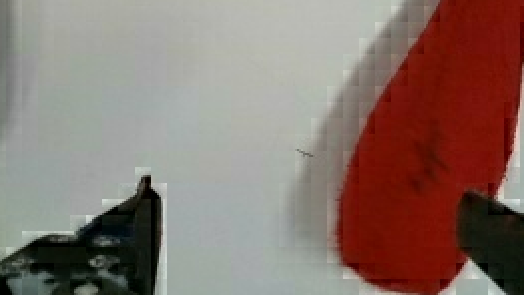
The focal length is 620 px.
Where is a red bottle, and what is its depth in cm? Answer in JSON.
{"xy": [442, 133], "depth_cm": 26.2}
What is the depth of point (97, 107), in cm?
28.1
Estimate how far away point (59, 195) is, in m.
0.284
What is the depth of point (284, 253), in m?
0.273
